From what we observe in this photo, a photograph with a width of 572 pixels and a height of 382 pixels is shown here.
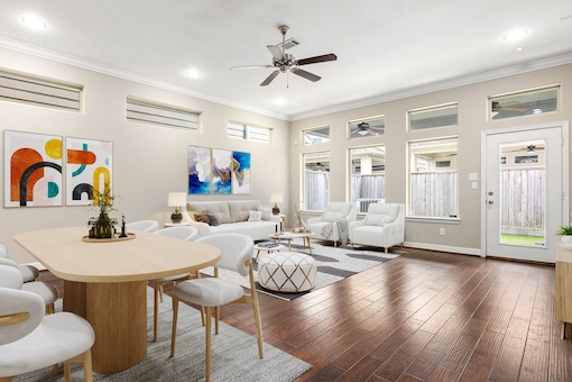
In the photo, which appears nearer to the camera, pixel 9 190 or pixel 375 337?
pixel 375 337

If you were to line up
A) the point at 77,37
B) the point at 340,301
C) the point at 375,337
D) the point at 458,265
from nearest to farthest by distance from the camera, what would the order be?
the point at 375,337 < the point at 340,301 < the point at 77,37 < the point at 458,265

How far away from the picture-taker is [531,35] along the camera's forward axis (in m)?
4.27

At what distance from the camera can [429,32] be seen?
4.09m

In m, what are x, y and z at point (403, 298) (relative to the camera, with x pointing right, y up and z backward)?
(1.21, -1.12, -3.36)

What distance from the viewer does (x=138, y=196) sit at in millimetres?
5228

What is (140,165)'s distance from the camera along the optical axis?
5.29 m

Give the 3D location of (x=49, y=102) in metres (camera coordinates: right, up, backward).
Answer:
(-3.42, 1.27, -4.38)

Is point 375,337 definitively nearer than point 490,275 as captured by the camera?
Yes

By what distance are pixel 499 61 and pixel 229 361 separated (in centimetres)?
565

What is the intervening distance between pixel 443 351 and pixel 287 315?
4.05 ft

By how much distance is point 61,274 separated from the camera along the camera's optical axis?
4.34ft

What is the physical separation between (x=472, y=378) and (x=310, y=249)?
3741 mm

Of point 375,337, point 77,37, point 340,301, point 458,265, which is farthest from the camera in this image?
point 458,265

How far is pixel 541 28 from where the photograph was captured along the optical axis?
13.5 feet

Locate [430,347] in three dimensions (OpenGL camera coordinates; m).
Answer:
(1.03, -1.13, -2.32)

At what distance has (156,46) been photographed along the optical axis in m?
4.25

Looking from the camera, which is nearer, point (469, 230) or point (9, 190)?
point (9, 190)

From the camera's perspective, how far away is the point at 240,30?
12.8ft

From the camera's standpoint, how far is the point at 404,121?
6458mm

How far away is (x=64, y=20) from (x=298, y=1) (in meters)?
2.71

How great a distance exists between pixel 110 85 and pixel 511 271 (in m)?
6.61

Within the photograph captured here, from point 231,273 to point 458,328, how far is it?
2.76 meters
